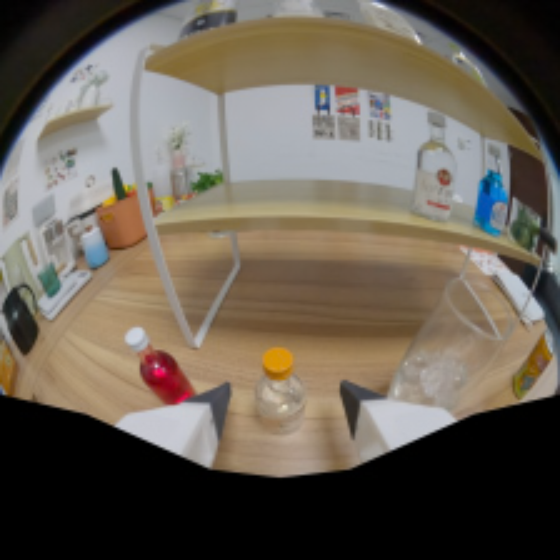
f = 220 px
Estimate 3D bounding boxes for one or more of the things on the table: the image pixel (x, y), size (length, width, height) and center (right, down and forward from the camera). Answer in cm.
- clear bottle with orange cap: [281, 398]; [3.2, 2.7, 9.8]; [0.1, 9.0, 14.0] cm
- red bottle with white cap: [161, 371]; [3.6, 2.4, 9.8]; [-9.7, 8.6, 15.4] cm

